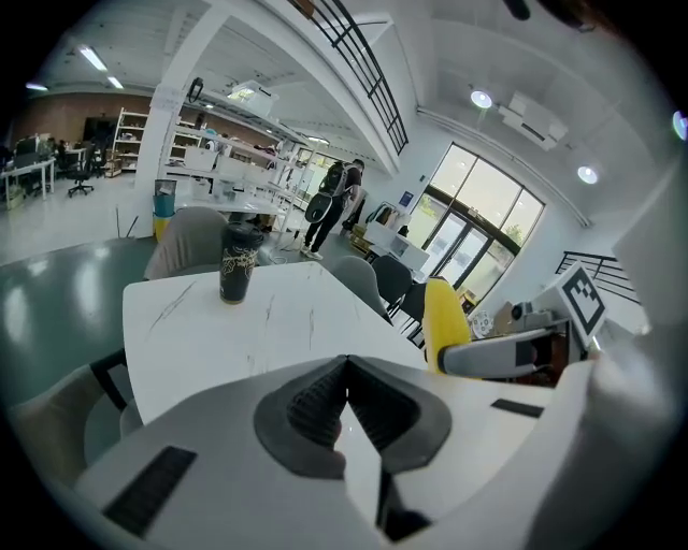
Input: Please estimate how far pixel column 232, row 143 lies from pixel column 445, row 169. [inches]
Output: approx. 210.4 in
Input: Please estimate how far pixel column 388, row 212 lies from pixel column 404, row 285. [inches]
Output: approx. 141.9 in
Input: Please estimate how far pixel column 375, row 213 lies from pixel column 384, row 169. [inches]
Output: approx. 51.9 in
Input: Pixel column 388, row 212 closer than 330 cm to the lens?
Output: no
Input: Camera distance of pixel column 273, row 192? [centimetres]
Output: approx. 276.3 cm
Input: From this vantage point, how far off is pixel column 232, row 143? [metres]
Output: approx. 1.298 m
